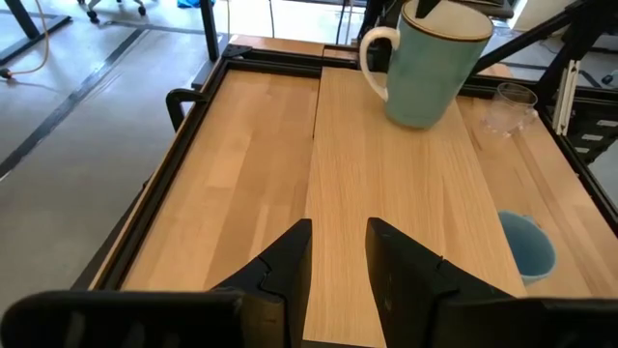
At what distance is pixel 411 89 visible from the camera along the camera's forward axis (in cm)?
35.2

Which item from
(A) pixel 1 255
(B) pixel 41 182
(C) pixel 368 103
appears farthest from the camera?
(B) pixel 41 182

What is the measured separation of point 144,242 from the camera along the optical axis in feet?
1.396

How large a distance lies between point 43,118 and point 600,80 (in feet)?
12.684

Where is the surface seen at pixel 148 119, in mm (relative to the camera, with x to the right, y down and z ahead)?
(-950, -334, 1806)

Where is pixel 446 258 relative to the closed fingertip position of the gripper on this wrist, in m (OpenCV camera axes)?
(0.111, 0.054, 0.171)

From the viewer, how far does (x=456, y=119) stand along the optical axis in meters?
0.426

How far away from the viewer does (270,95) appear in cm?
67.5

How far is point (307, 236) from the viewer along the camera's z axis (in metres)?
0.088

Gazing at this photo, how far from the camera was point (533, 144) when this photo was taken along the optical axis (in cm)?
63.6

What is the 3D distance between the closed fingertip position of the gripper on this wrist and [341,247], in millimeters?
175

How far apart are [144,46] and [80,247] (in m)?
1.684

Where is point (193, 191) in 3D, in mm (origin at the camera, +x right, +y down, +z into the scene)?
(-185, 23, 489)

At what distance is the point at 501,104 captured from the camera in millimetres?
651

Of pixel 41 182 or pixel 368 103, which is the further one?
pixel 41 182

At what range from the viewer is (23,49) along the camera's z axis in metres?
2.150

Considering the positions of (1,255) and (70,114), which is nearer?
(1,255)

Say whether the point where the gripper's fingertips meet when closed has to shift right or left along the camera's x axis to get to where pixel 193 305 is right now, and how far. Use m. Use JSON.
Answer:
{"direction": "left", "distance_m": 0.023}

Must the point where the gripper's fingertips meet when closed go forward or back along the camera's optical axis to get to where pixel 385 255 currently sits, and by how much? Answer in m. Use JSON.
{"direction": "back", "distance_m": 0.027}

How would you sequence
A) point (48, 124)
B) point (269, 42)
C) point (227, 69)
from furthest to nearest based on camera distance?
point (48, 124), point (269, 42), point (227, 69)

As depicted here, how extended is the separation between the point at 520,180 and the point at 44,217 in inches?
68.48

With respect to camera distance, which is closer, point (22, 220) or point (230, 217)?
point (230, 217)

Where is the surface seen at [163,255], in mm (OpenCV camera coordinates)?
(-198, 105, 415)

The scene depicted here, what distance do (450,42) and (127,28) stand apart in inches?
115.65

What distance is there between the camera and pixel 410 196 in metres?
0.326

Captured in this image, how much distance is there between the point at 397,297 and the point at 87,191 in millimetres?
1742

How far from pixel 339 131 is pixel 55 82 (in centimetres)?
235.4
